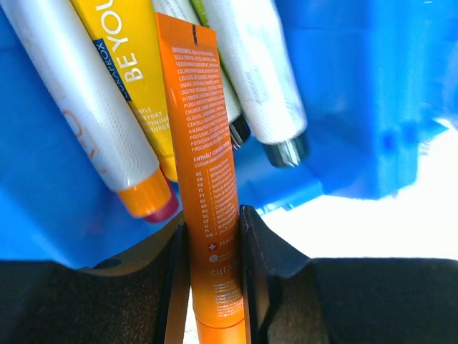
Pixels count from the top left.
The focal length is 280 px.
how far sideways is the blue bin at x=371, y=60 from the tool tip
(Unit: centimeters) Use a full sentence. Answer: Seen from the wrist camera, the blue bin at x=371, y=60 is offset from the fingertips by 5.7 centimeters to the right.
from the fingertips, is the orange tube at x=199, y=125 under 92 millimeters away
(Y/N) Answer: Y
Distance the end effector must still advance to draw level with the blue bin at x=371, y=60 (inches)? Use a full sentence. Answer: The axial distance from the jaws to the blue bin at x=371, y=60 is 0.5 inches.
